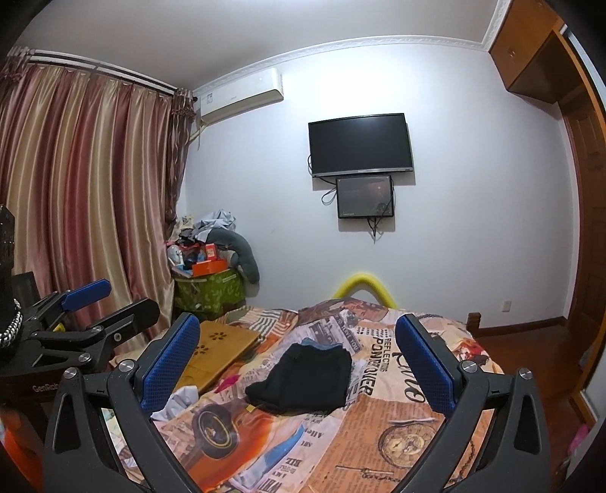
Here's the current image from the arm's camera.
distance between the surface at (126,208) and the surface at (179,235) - 60.8 cm
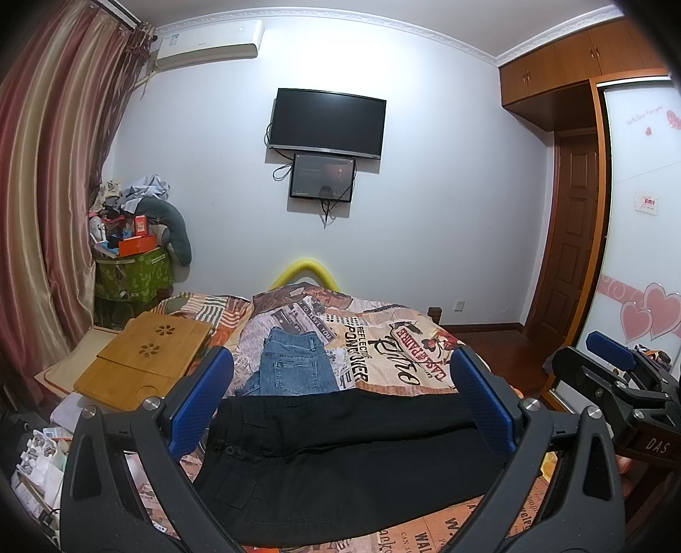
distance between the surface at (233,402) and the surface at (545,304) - 258.8 cm
